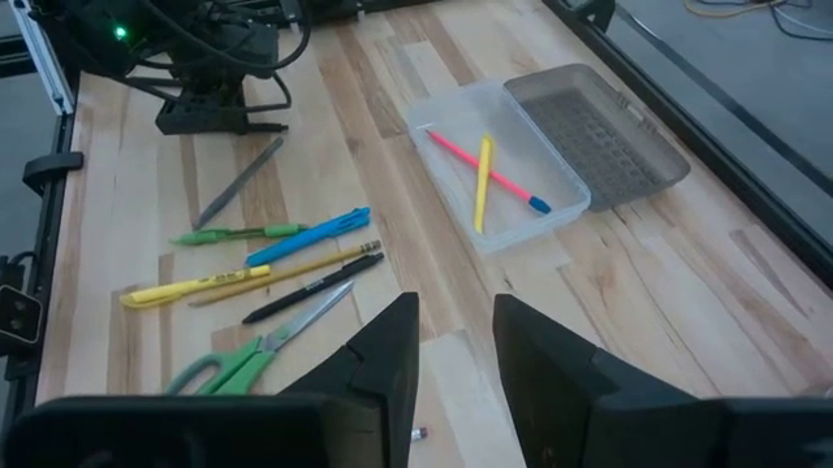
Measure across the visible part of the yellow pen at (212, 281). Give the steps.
Physical size ~ 13.6 cm
Opposite edges: (123, 304), (269, 268)
Size in pixels = sqrt((269 - 123)**2 + (304 - 268)**2) = 150 px
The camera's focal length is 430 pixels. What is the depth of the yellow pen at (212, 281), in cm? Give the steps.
Distance from the camera = focal length * physical size / size in pixels = 430 * 13.6 / 150 = 39.0 cm
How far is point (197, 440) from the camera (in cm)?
3.6
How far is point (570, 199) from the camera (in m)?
0.46
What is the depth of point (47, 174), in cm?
48.4
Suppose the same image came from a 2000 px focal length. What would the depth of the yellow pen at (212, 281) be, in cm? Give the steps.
Distance from the camera = focal length * physical size / size in pixels = 2000 * 13.6 / 150 = 181.3 cm
